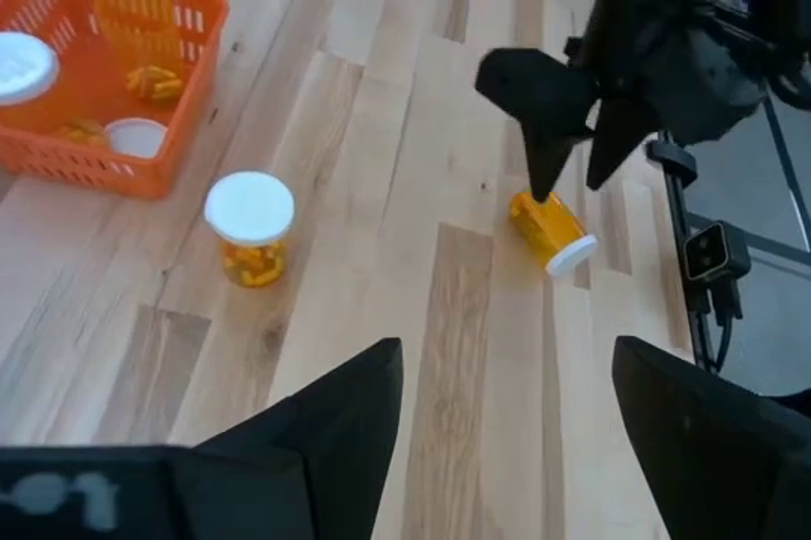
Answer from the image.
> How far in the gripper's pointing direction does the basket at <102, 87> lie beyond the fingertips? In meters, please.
Around 0.259 m to go.
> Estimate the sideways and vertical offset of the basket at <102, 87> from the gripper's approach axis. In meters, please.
The in-plane displacement from the gripper axis to the basket at <102, 87> amounts to 0.264 m to the left and 0.063 m up.
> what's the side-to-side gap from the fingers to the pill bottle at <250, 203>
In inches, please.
It comes to 5.1 in to the left.
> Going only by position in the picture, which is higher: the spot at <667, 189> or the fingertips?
The spot at <667, 189> is higher in the picture.
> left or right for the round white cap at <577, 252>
My answer: right.
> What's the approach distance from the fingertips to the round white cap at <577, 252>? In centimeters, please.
The round white cap at <577, 252> is 25.9 cm ahead.
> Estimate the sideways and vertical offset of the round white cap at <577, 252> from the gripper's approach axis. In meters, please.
The in-plane displacement from the gripper axis to the round white cap at <577, 252> amounts to 0.071 m to the right and 0.056 m down.
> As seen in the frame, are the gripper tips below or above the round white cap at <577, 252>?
The gripper tips appear below the round white cap at <577, 252> in the frame.
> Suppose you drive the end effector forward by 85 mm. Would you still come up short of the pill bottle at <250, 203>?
Yes.
